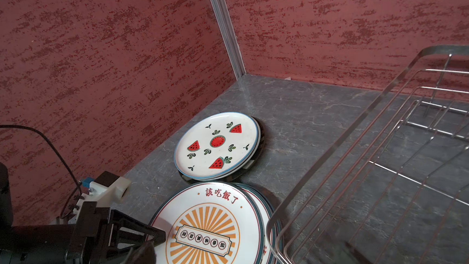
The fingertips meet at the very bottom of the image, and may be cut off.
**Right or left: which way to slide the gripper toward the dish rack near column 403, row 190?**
Right, I think.

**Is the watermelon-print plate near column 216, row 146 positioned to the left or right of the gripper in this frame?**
The watermelon-print plate near column 216, row 146? left.

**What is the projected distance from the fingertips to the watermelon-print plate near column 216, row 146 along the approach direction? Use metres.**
About 0.336m, forward only.

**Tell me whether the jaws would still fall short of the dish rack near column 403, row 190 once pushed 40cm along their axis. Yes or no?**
No

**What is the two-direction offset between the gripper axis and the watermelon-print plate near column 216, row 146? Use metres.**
You'd move 0.056m left and 0.105m down.

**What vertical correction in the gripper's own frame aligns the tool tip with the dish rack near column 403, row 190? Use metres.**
It's 0.089m down in the gripper's frame.

